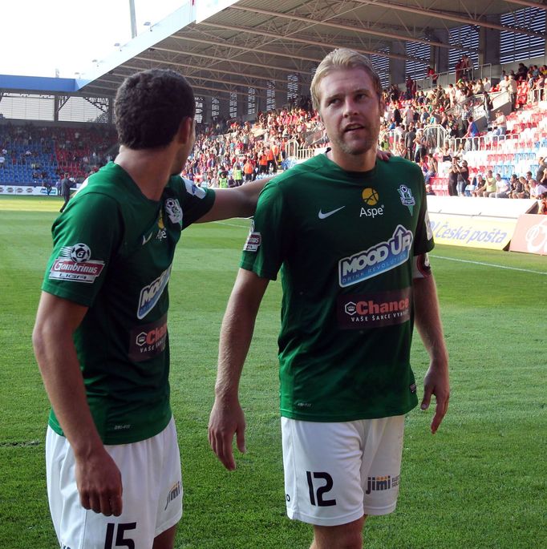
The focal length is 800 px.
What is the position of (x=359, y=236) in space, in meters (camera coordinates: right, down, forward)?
(0.32, -0.14, 2.98)

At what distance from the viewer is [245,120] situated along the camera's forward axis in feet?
203

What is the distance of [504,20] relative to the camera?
3484cm

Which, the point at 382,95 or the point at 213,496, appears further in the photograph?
the point at 213,496

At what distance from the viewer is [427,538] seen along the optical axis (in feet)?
12.9

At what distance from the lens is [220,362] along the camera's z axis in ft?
9.86

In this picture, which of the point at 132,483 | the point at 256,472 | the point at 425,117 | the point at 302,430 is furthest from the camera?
the point at 425,117

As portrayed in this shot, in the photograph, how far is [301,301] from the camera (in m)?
3.01

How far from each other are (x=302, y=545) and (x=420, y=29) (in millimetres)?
38244

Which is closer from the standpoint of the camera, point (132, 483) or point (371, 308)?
point (132, 483)

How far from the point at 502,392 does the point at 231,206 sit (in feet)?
13.2

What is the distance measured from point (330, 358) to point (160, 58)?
49.0 metres

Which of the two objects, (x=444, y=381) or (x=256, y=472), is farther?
(x=256, y=472)

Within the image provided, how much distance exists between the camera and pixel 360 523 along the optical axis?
9.47ft

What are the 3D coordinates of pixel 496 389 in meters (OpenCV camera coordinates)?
(1.87, 0.97, 6.71)

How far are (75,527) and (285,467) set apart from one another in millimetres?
870

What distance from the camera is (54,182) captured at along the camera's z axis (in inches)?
2625

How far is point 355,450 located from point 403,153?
93.4ft

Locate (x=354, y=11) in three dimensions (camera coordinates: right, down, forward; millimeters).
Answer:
(3506, -11444, 34812)

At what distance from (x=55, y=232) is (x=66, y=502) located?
81cm

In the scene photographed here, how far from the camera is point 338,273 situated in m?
2.96

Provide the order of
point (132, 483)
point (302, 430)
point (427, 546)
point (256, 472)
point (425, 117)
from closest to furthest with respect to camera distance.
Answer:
1. point (132, 483)
2. point (302, 430)
3. point (427, 546)
4. point (256, 472)
5. point (425, 117)

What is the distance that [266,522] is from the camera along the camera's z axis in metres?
4.07
